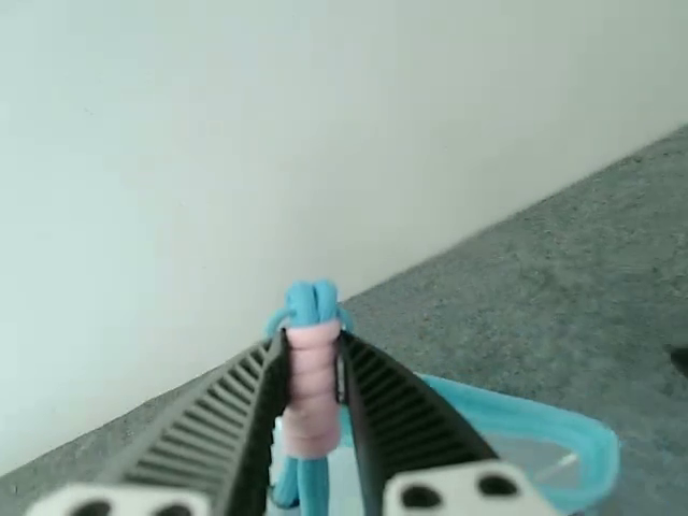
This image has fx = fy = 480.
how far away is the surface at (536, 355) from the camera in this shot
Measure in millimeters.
It's 421 millimeters away.
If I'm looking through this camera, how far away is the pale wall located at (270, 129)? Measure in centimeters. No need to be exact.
Its depth is about 41 centimeters.
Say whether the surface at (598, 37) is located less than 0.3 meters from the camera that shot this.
no
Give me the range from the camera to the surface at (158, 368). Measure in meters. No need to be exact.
I'd say 0.52 meters.
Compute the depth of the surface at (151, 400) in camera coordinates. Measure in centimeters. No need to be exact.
Close to 50 centimeters.
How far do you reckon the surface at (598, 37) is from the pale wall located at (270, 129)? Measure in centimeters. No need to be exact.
The distance is about 34 centimeters.
